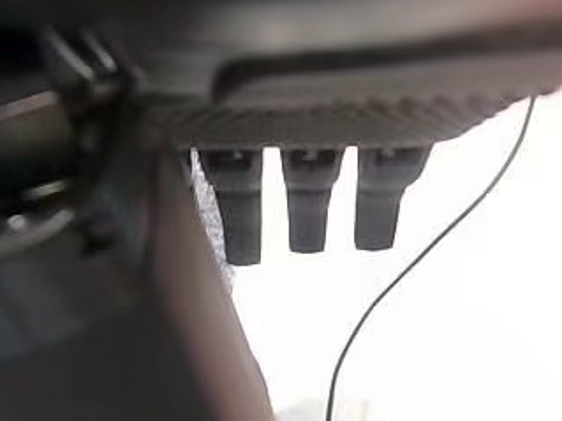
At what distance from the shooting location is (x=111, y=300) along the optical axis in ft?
0.197

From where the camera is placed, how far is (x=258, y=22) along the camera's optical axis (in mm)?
51

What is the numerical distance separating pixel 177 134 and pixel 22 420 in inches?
1.60

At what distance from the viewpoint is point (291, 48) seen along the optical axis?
5.2cm

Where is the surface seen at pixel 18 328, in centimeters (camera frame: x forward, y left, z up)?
(5.7, 2.9, -1.3)

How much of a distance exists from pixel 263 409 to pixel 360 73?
5.8cm

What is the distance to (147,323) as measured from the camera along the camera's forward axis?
0.209ft

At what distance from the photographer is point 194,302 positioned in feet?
0.226

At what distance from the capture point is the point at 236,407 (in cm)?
7.8

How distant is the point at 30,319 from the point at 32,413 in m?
0.015

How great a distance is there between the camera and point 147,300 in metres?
0.063

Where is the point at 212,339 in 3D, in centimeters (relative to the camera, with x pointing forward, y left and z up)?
(7.3, 1.0, -1.8)

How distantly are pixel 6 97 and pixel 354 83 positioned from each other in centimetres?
3.5

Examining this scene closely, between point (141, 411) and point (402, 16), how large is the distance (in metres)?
0.055

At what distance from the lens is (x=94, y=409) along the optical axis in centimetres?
6.4

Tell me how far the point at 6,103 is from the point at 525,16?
1.92 inches

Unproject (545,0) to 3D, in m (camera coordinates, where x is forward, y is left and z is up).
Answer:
(0.050, -0.022, 0.018)

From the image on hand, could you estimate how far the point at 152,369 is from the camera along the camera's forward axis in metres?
0.066
